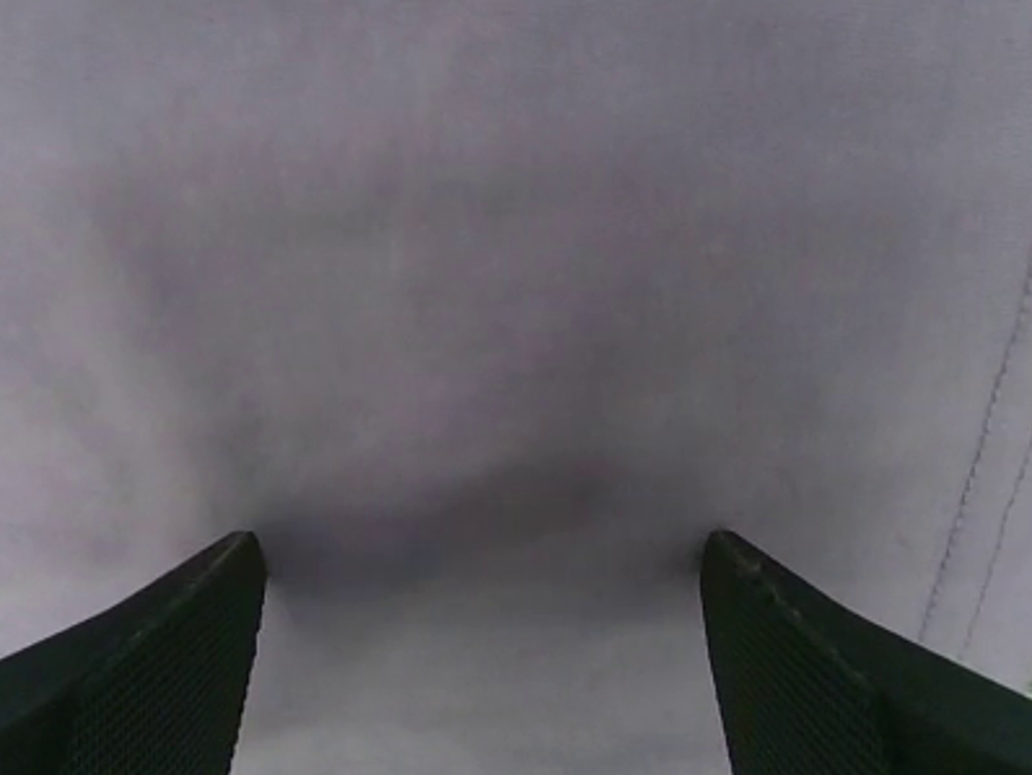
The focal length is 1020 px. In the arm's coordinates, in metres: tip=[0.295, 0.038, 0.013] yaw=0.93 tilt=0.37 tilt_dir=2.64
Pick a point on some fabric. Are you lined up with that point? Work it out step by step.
Fabric: pixel (468, 195)
Where the gripper would land: (481, 540)
Offset right in the picture ≈ -0.001 m
Offset up in the picture ≈ 0.053 m
Picture right, in the arm's axes = (cos(yaw), sin(yaw)) = (cos(0.93), sin(0.93)) = (0.598, 0.802)
Picture up, in the arm's axes = (-sin(yaw), cos(yaw)) = (-0.802, 0.598)
Move = offset right × picture right + offset up × picture up = -0.001 × (0.598, 0.802) + 0.053 × (-0.802, 0.598) = (-0.043, 0.031) m
New position = tip + move = (0.295, 0.038) + (-0.043, 0.031) = (0.252, 0.069) m
Length of the move = √((-0.043)² + 0.031²) = 0.053 m
Lined up (within 0.02 m)? 0.053 ≥ 0.02, so no
